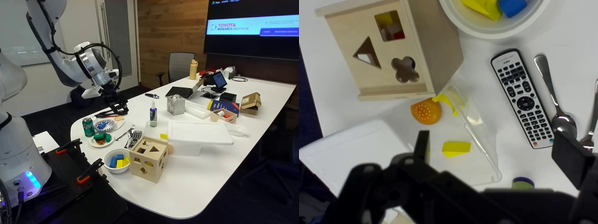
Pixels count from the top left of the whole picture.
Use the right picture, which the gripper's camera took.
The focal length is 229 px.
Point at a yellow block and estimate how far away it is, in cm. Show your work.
Position in the image: (456, 148)
Endpoints: (442, 149), (470, 149)
Span in the image = 470 − 442 = 28 px
Actual span ≈ 6.7 cm
Distance = focal length × actual span / span in the image = 229 × 6.7 / 28 = 54.8 cm
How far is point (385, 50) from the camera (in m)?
0.306
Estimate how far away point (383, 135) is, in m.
0.429
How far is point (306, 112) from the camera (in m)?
1.935
